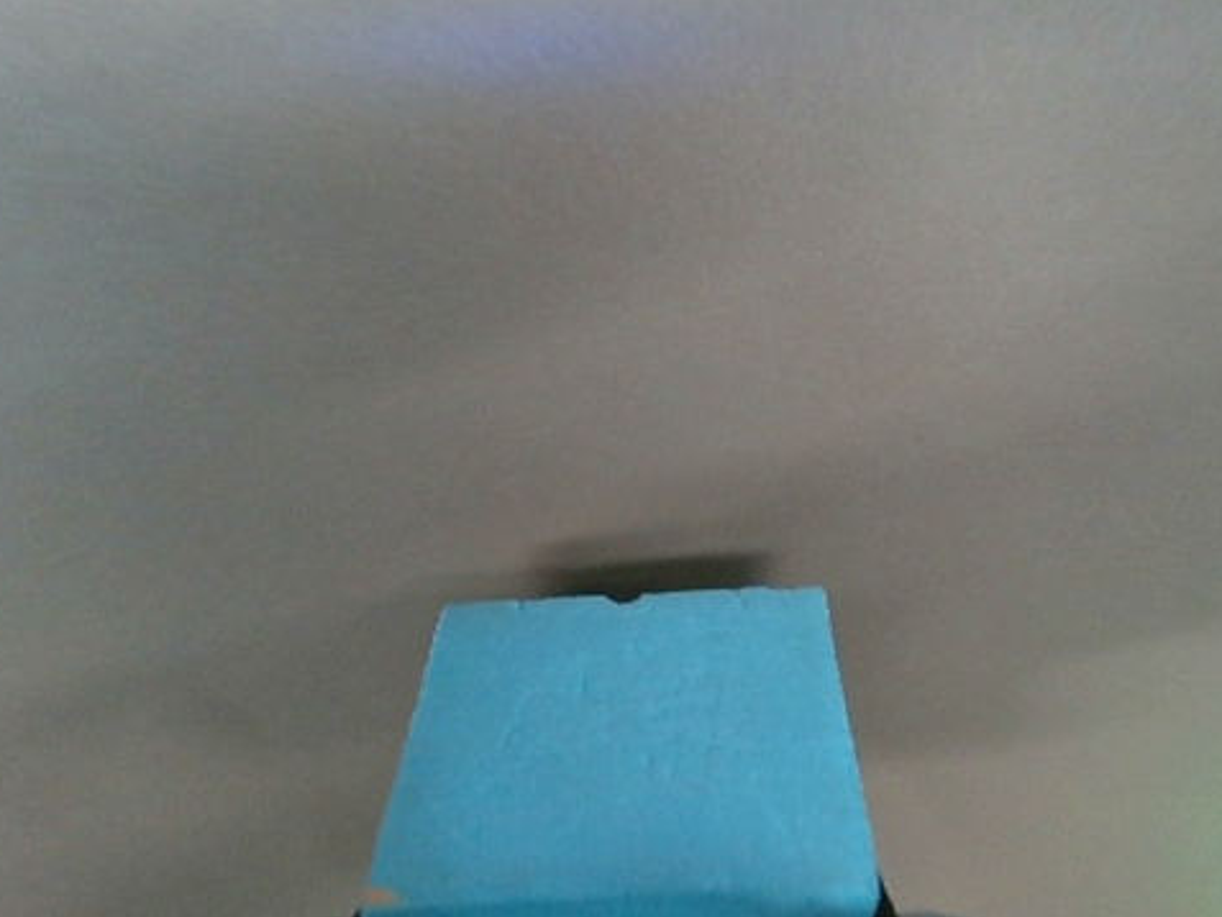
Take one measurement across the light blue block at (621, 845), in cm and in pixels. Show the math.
True span ~ 6.2 cm
Edge pixels: (377, 845), (872, 845)
Span in pixels = 872 - 377 = 495 px
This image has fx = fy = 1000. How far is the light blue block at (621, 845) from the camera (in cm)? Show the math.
Depth = focal length * true span / span in pixels = 1000 * 6.2 / 495 = 12.5 cm
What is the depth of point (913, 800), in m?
0.218
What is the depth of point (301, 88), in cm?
13.3
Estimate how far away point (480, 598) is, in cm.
18.1
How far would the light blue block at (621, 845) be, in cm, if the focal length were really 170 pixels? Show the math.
Depth = focal length * true span / span in pixels = 170 * 6.2 / 495 = 2.1 cm
